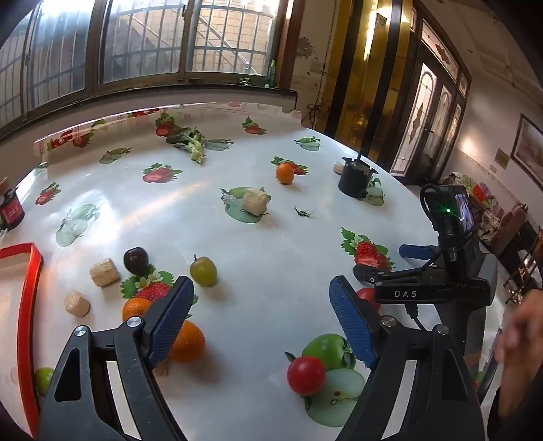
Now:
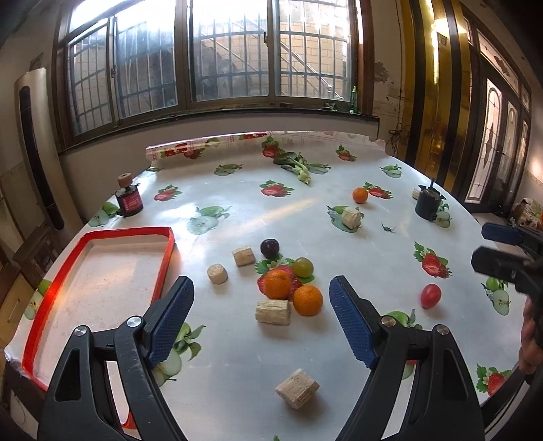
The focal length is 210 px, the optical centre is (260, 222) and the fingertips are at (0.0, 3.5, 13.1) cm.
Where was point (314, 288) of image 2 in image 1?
[187, 322]
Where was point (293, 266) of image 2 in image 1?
[168, 283]
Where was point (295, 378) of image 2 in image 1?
out of view
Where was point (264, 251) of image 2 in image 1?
[128, 265]
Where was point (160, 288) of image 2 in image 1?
[28, 324]
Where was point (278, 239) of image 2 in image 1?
[147, 245]
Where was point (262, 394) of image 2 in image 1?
out of view
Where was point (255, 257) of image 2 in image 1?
[119, 273]
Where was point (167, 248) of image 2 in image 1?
[30, 270]
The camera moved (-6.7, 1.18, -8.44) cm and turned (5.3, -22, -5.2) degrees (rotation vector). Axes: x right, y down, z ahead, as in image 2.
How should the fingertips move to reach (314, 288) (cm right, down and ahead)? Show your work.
In image 1: (187, 322)
Lens distortion: too large to triangulate
Depth ~ 22.3 cm
Right of the camera ~ 6.0 cm
Down from the camera ~ 7.4 cm
From the fingertips = (right, down, depth) - fingertips = (6.0, 7.4, 22.3) - (0.0, 3.5, 13.1) = (6.0, 3.9, 9.2) cm
Would the fingertips close on that exact spot? no
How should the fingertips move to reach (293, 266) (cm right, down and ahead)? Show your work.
In image 1: (168, 283)
Lens distortion: too large to triangulate
Depth ~ 26.4 cm
Right of the camera ~ 4.2 cm
Down from the camera ~ 5.7 cm
From the fingertips = (right, down, depth) - fingertips = (4.2, 5.7, 26.4) - (0.0, 3.5, 13.1) = (4.2, 2.2, 13.3) cm
Would the fingertips close on that exact spot? no
